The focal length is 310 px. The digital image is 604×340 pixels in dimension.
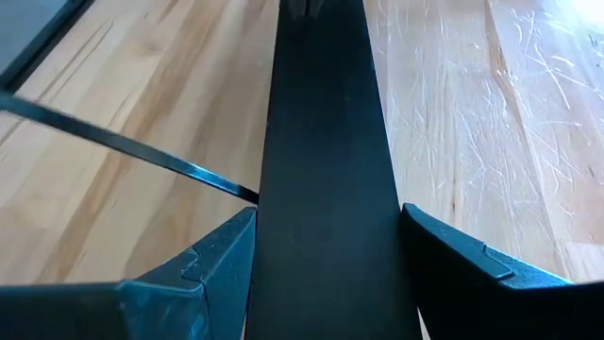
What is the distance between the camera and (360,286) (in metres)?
0.082

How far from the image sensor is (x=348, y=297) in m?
0.081

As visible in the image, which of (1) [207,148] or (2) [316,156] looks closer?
(2) [316,156]

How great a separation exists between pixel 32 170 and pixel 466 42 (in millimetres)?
318

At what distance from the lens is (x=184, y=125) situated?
0.205 metres

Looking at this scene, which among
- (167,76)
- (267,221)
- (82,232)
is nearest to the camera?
(267,221)

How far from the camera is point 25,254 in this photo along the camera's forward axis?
0.529 ft

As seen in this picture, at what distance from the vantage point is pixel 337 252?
87mm

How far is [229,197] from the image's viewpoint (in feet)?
0.576

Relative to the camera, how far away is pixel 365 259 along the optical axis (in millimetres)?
87

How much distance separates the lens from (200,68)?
234 millimetres

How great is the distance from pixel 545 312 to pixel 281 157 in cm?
7.8

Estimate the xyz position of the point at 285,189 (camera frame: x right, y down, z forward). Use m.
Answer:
(-0.006, 0.006, 0.098)

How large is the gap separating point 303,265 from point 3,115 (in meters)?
0.259

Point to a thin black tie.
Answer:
[124, 142]

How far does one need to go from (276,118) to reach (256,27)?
179 mm

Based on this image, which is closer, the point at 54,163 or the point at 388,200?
the point at 388,200

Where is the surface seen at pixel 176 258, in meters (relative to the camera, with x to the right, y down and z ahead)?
(-0.028, 0.019, 0.067)
